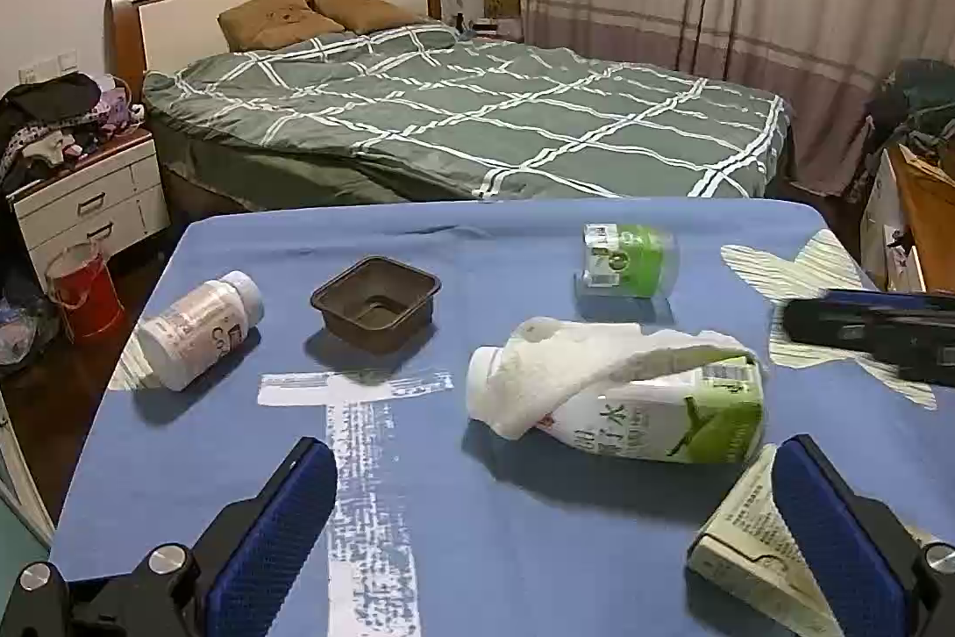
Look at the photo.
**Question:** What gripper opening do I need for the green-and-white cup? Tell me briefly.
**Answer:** 0.067 meters or so.

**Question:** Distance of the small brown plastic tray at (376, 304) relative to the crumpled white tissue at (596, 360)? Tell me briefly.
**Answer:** My estimate is 0.180 meters.

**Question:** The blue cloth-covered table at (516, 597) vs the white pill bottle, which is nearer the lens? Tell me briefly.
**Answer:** The blue cloth-covered table, I think.

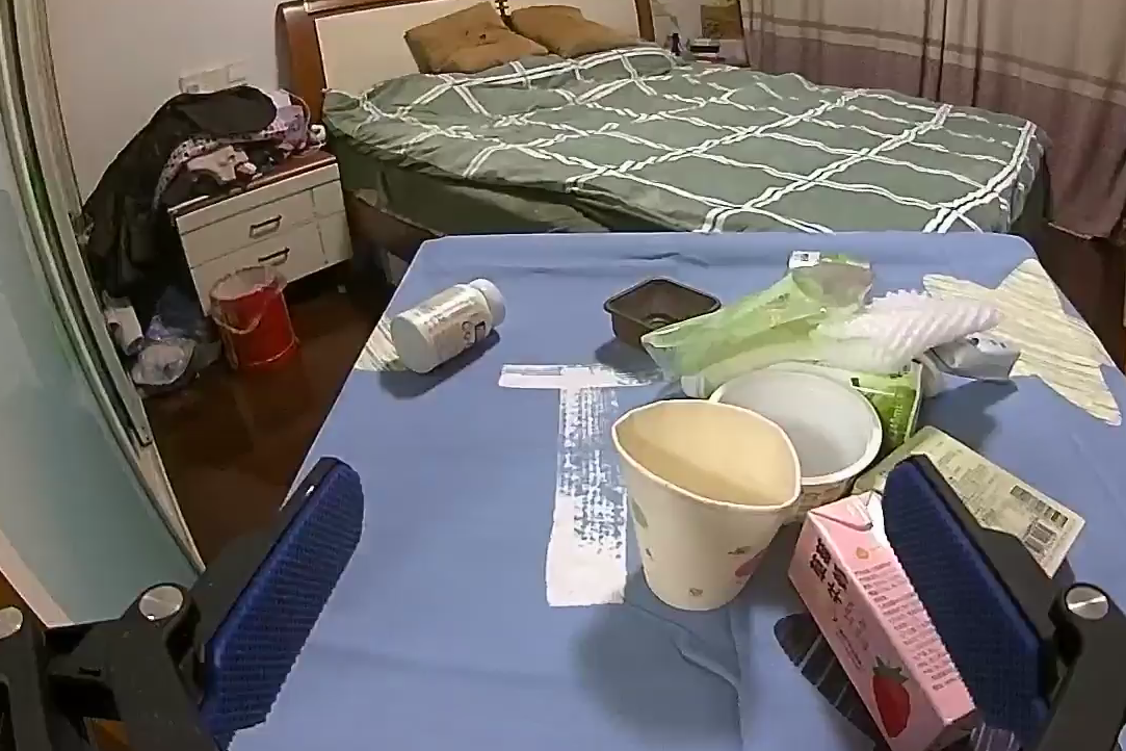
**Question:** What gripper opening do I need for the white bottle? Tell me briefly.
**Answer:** 0.047 meters or so.

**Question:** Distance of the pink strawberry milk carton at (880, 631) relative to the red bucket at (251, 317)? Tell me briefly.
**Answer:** My estimate is 1.850 meters.

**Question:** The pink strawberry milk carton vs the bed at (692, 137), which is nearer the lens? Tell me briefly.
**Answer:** The pink strawberry milk carton, I think.

